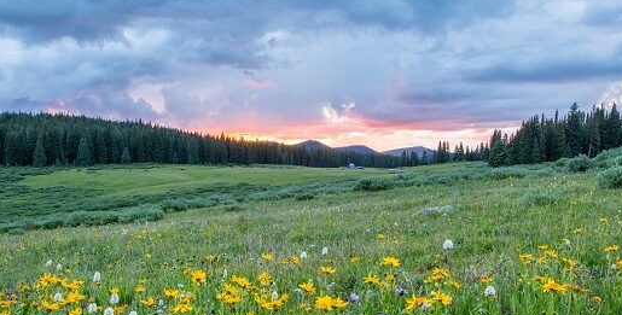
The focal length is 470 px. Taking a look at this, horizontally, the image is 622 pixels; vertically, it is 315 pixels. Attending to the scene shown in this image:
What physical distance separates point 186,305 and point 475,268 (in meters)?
3.87

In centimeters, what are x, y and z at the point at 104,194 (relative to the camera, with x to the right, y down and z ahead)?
(-2948, 546, 6666)

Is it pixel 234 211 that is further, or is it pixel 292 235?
pixel 234 211

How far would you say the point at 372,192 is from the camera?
125ft

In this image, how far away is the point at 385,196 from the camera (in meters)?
32.6

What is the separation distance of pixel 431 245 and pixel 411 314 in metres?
5.31

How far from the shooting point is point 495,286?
4.31m

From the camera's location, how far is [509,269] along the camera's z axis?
5.36m

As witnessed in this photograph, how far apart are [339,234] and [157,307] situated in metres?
7.37

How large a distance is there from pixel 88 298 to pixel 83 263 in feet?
20.9

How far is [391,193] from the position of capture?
34.5 metres

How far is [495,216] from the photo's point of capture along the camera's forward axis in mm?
11162

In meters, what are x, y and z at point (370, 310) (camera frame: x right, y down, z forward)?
(0.46, 1.20, 3.59)

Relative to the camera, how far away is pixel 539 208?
38.9ft

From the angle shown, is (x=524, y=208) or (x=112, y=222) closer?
(x=524, y=208)

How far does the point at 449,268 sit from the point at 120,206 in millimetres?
52975

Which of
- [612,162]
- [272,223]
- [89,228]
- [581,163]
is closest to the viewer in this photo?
[272,223]

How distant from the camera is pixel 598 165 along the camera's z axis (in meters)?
34.2

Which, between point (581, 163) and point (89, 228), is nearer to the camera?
point (89, 228)

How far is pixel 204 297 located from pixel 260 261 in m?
3.03

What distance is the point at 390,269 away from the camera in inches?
237

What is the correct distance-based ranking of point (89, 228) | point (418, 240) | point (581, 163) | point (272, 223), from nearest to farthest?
point (418, 240) < point (272, 223) < point (89, 228) < point (581, 163)

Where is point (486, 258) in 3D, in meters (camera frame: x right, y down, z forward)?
(2.50, 1.46, 6.62)
